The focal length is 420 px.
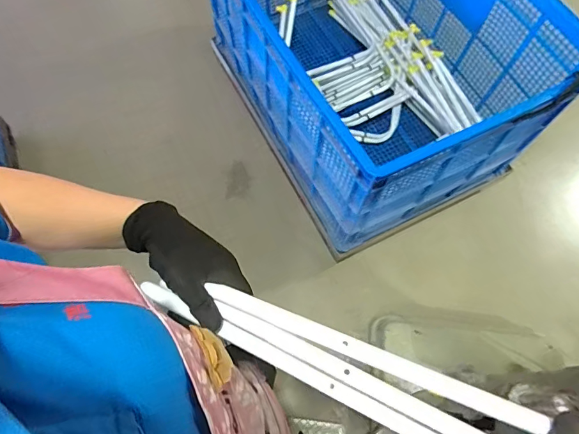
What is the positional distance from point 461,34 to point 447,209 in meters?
0.614

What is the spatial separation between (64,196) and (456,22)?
57.91 inches

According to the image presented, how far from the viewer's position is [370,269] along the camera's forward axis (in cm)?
151.5

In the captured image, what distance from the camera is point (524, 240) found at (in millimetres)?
1599

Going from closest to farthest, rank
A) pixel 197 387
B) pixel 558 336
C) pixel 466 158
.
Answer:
pixel 197 387 < pixel 466 158 < pixel 558 336

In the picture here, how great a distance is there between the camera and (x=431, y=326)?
141.3cm

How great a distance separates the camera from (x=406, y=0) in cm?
162.2

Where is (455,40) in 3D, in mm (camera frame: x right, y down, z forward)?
(571, -611, 1483)

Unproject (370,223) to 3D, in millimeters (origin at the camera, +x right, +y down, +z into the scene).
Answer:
(238, 17, 1273)

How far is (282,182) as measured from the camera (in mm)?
1602

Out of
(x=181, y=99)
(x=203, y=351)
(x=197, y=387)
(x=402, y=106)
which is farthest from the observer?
(x=181, y=99)

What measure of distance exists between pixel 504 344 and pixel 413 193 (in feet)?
1.885

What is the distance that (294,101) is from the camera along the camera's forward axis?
43.87 inches

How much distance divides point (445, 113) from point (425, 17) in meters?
0.397

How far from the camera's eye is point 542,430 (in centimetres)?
35.4

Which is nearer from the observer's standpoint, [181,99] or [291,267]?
[291,267]

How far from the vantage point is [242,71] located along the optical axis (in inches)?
61.11

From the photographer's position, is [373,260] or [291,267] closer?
[373,260]

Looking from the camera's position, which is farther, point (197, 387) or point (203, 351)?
point (203, 351)

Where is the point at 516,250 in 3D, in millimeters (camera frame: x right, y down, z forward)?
(806, 118, 1575)

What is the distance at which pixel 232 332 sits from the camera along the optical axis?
41.1cm

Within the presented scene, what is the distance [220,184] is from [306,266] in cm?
47.7

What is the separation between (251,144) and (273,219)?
0.308 m
